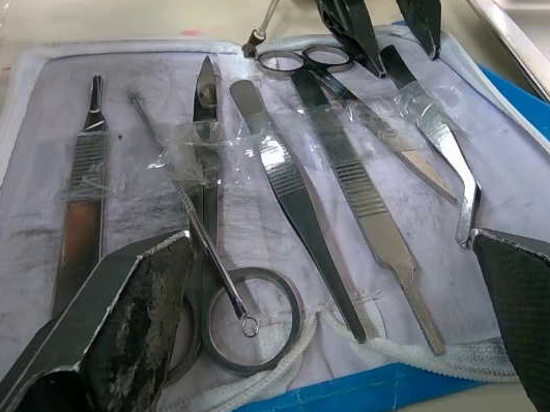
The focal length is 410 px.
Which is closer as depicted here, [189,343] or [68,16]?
[189,343]

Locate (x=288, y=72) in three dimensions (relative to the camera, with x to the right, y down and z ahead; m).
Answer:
(0.005, -0.055, 0.167)

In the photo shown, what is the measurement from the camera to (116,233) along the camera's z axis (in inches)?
4.39

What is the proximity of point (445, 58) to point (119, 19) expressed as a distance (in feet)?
0.531

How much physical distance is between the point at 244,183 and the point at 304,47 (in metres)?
0.087

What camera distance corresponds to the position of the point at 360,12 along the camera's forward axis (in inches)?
6.30

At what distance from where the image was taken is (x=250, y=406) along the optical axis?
83 millimetres

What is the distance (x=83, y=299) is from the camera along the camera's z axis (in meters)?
0.065

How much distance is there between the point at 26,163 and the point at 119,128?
0.030m

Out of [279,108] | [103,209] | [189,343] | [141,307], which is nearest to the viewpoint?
[141,307]

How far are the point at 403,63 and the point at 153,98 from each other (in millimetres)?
102

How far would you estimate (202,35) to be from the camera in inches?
7.60

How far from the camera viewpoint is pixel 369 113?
14.2cm

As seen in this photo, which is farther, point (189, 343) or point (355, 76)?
point (355, 76)

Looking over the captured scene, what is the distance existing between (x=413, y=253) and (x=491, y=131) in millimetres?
58

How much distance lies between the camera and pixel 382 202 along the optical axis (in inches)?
4.60

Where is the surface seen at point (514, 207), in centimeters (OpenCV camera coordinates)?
(6.8, 0.0, 11.2)

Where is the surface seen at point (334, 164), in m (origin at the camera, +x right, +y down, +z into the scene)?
(0.019, -0.013, 0.128)

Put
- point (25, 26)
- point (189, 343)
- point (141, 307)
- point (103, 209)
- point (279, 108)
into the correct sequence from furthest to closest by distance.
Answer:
point (25, 26), point (279, 108), point (103, 209), point (189, 343), point (141, 307)

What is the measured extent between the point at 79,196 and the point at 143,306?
62mm

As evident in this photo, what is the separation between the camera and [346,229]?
112 millimetres

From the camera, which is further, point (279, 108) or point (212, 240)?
point (279, 108)

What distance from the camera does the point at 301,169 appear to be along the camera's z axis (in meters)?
0.128
